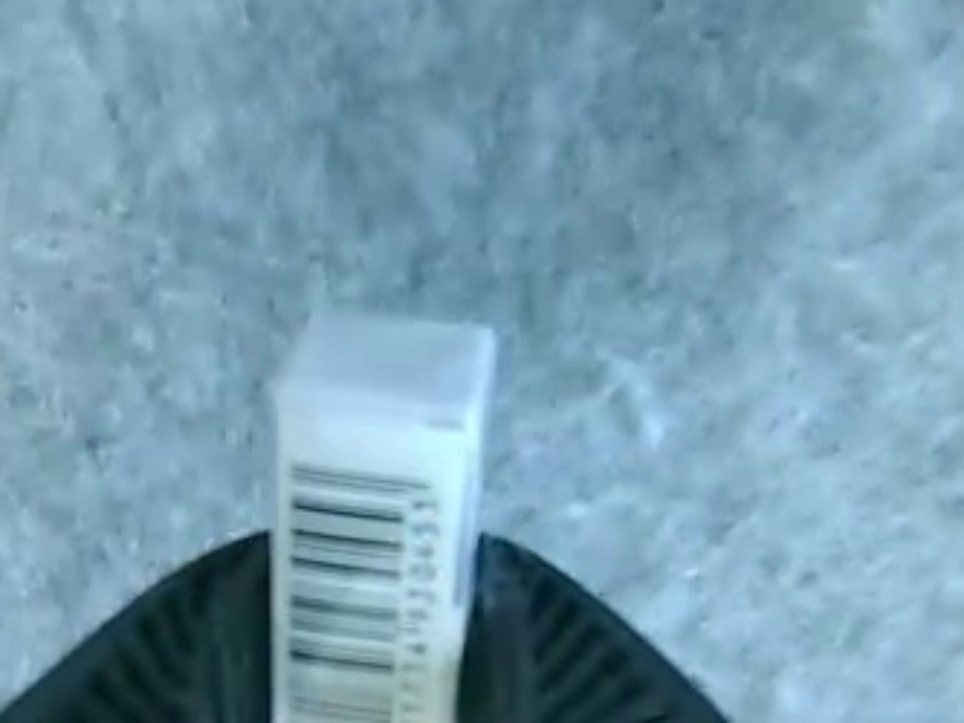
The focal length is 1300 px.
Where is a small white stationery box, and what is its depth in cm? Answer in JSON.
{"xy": [386, 493], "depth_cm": 10.9}
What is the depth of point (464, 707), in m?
0.120
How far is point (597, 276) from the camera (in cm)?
17.7
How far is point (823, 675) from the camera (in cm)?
18.5
